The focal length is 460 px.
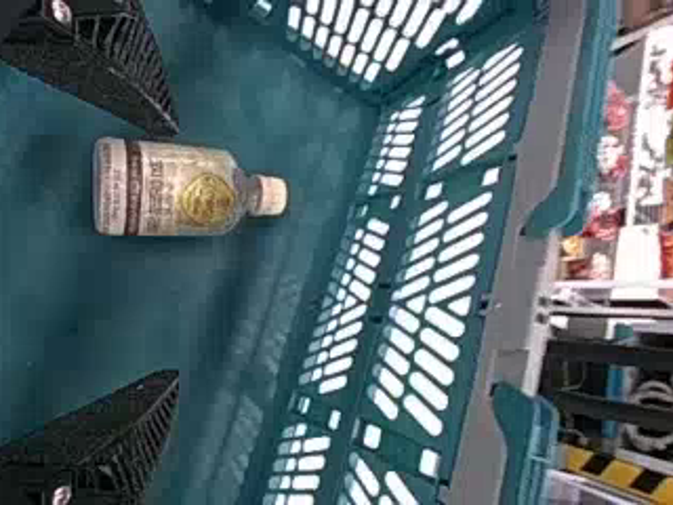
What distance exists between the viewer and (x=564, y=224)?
0.715 feet

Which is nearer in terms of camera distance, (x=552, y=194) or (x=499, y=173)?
(x=552, y=194)

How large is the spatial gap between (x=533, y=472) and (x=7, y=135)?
0.377m

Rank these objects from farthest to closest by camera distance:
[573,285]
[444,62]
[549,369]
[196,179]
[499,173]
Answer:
[549,369] → [573,285] → [444,62] → [196,179] → [499,173]

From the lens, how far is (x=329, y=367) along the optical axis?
0.354m

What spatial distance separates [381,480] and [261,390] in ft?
0.517

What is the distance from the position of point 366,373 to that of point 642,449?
6.151 ft

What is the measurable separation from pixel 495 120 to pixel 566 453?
2045mm

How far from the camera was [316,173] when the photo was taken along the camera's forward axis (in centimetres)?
42.8

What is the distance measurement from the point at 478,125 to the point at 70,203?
0.962 feet

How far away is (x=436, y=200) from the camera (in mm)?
314

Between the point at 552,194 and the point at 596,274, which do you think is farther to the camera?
the point at 596,274

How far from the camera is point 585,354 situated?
45.53 inches

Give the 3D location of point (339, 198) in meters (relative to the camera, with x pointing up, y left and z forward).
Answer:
(0.051, -0.004, 0.438)

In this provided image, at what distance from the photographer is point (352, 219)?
42.3 cm

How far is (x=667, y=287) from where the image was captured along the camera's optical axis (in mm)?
894

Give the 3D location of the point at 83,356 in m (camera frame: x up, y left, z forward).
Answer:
(-0.074, 0.180, 0.334)

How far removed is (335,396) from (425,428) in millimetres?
99

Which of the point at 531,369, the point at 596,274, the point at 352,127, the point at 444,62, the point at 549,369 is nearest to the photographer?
the point at 531,369

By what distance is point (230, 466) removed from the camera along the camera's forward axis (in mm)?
372

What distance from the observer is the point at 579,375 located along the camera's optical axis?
1856 mm

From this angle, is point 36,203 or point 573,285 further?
point 573,285

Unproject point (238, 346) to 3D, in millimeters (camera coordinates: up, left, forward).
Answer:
(-78, 80, 384)
